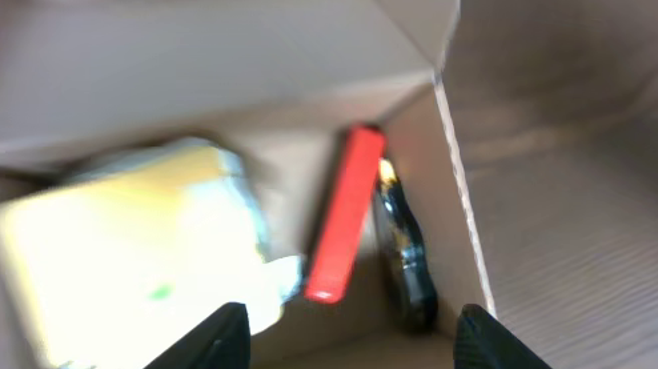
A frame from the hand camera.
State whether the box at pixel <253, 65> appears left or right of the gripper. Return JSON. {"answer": "left"}
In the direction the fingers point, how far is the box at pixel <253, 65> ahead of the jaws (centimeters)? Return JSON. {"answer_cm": 12.7}
